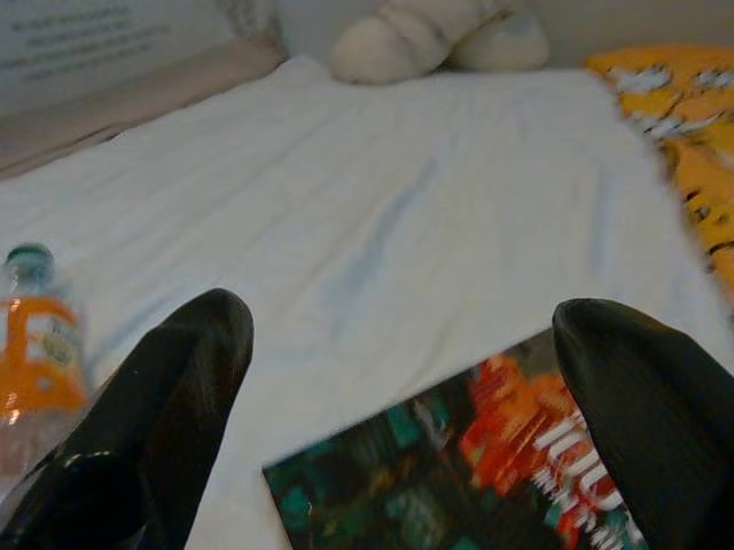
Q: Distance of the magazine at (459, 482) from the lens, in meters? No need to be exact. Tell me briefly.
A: 0.21 metres from the camera.
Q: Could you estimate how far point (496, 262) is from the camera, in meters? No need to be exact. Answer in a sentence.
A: I'd estimate 0.39 metres.
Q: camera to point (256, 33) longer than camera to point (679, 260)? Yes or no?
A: yes
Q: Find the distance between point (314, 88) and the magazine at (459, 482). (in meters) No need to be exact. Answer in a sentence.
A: The distance is about 0.87 metres.
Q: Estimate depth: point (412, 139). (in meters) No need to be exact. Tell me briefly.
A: Around 0.68 metres.
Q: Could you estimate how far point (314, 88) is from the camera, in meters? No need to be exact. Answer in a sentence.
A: It's about 0.94 metres away.
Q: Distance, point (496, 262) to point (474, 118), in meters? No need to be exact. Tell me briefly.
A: ~0.43 metres
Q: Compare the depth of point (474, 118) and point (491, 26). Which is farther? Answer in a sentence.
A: I'd go with point (491, 26).
